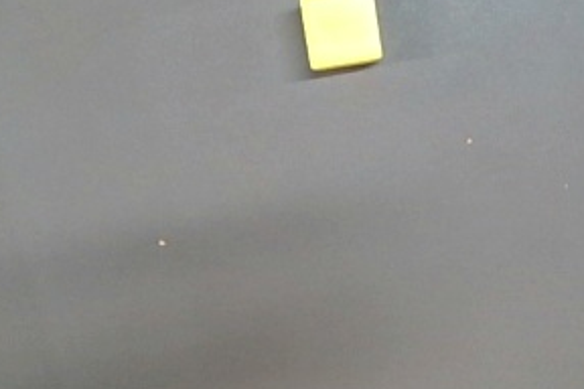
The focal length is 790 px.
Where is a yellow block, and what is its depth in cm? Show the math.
Location: (339, 19)
Endpoints: (304, 33), (378, 22)
Size in pixels = √((378 - 304)² + (33 - 22)²) = 75 px
Real size ≈ 5.0 cm
Depth = focal length · real size / size in pixels = 790 · 5.0 / 75 = 52.7 cm
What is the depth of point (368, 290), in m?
0.612
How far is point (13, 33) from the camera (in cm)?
57.3
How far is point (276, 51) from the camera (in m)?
0.576
